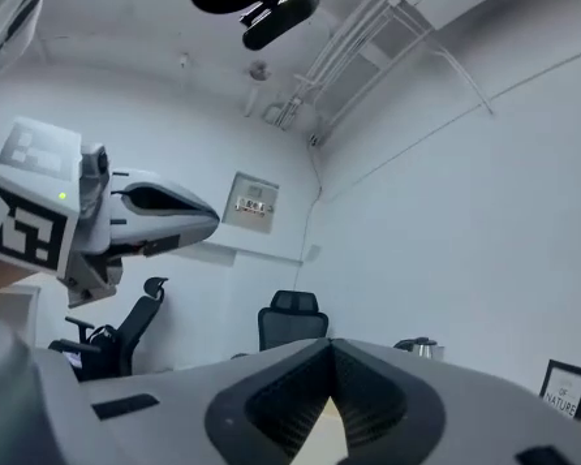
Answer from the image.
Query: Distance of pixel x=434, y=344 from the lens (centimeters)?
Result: 53.3
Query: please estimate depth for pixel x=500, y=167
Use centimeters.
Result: 54.9
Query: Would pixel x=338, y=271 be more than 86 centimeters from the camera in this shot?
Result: yep
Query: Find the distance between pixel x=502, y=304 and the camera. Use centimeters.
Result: 45.3
